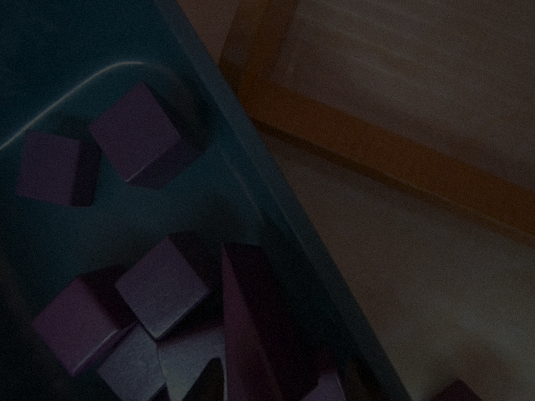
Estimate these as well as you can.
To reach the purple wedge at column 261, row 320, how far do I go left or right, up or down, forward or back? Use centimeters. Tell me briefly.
It's 0.8 cm to the left, 1.1 cm up and 1.2 cm forward.
